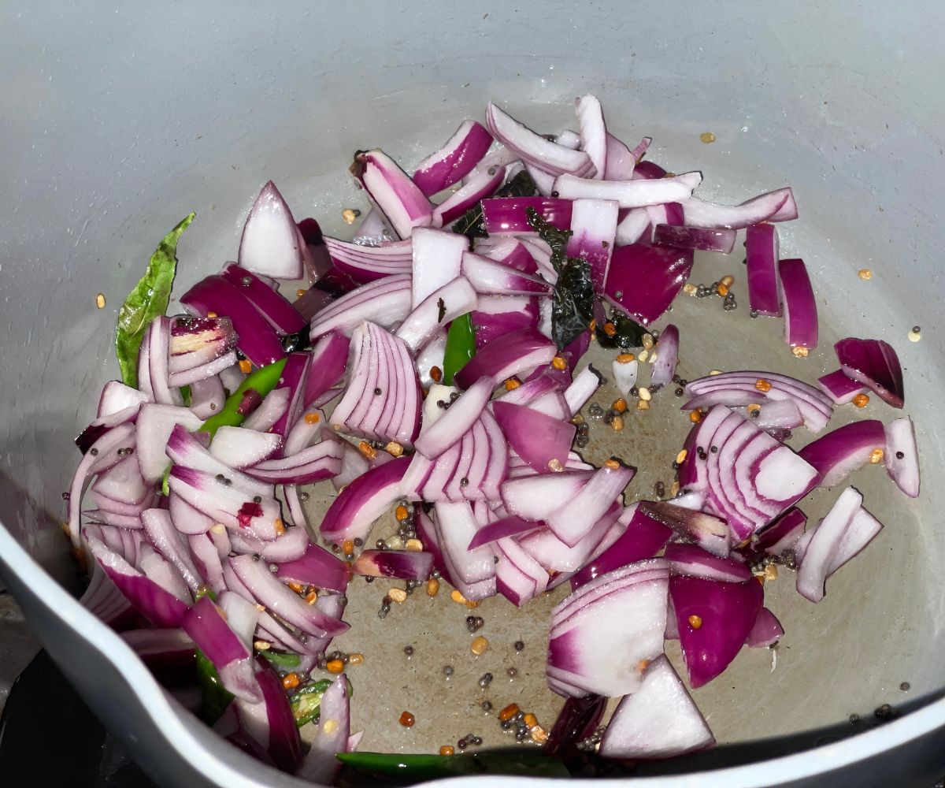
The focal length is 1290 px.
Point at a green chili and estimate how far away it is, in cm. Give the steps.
Position in the image: (457, 764)
Edge pixels: (335, 756), (562, 764)
Span in the image = sqrt((562 - 335)^2 + (764 - 756)^2) = 227 px
Physical span: about 4.9 cm
Depth = focal length * physical span / span in the image = 1290 * 4.9 / 227 = 27.8 cm
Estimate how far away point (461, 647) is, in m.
0.287
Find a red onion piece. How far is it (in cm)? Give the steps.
Position in the image: (628, 189)
Edge pixels: (554, 189), (700, 182)
Span in the image = sqrt((700 - 554)^2 + (189 - 182)^2) = 146 px
Physical span: about 3.6 cm
Depth = focal length * physical span / span in the image = 1290 * 3.6 / 146 = 31.8 cm
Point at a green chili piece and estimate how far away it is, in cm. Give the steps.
Position in the image: (458, 346)
Edge pixels: (447, 385), (468, 312)
Span in the image = sqrt((468 - 447)^2 + (385 - 312)^2) = 76 px
Physical span: about 1.8 cm
Depth = focal length * physical span / span in the image = 1290 * 1.8 / 76 = 30.6 cm
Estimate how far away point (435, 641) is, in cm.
28.8
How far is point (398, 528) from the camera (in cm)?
29.7
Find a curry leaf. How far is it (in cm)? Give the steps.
Position in the image: (147, 302)
Edge pixels: (121, 376), (190, 213)
Span in the image = sqrt((190 - 121)^2 + (376 - 213)^2) = 177 px
Physical span: about 4.2 cm
Depth = focal length * physical span / span in the image = 1290 * 4.2 / 177 = 30.6 cm
